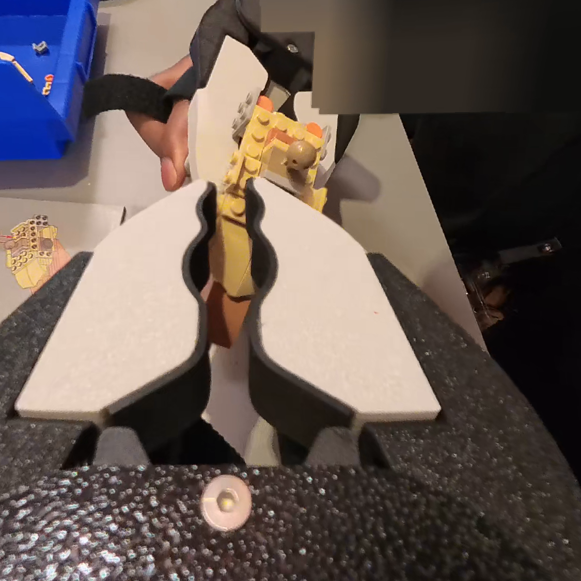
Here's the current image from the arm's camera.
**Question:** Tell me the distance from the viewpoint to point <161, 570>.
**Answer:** ~1.9 in

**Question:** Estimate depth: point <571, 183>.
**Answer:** ~9.5 in

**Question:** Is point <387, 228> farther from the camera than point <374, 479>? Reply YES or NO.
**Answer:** YES

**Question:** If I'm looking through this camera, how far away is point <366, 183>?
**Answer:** ~13.0 in

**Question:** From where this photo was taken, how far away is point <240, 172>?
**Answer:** ~5.5 in

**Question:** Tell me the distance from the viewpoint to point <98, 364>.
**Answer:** ~2.7 in

